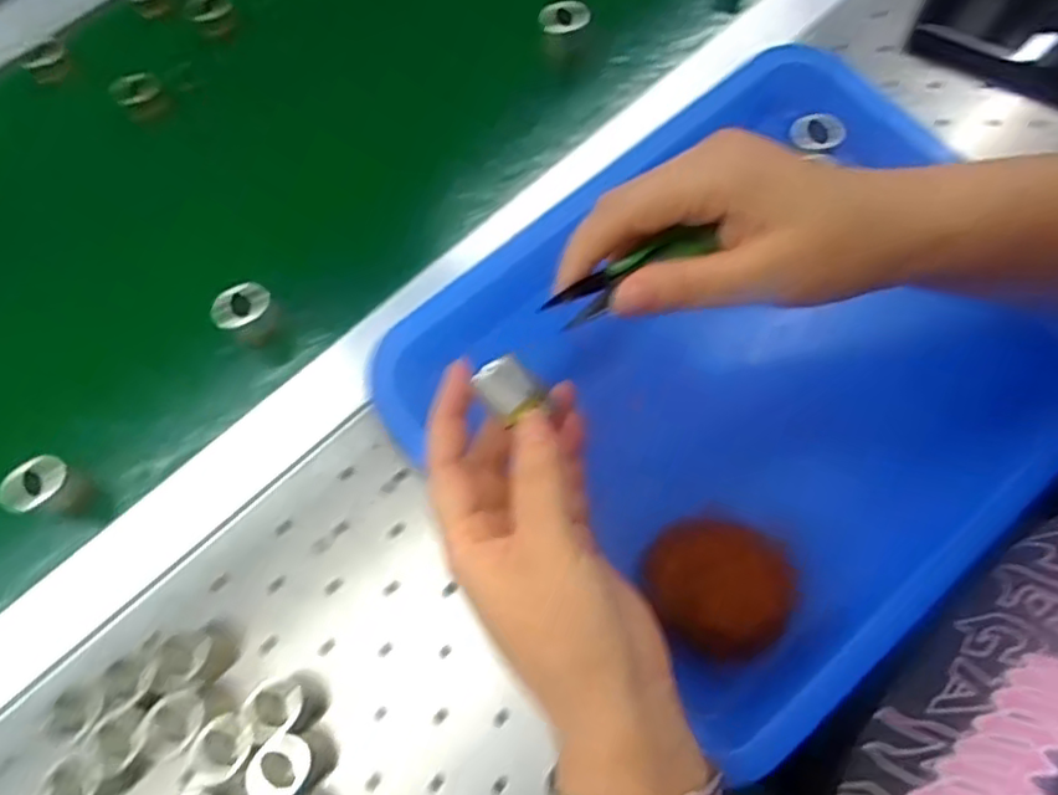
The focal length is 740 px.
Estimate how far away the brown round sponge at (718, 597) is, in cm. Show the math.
Edge pixels: (639, 582), (797, 582)
True size ≈ 7.3 cm
Size in the image = 797 - 639 = 158 px
Depth = focal length * true size / size in the image = 740 * 7.3 / 158 = 34.2 cm
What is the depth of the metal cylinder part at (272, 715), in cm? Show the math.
Edge pixels: (245, 719), (302, 687)
True size ≈ 2.9 cm
Size in the image = sqrt((302 - 245)^2 + (719 - 687)^2) = 65 px
Depth = focal length * true size / size in the image = 740 * 2.9 / 65 = 33.0 cm
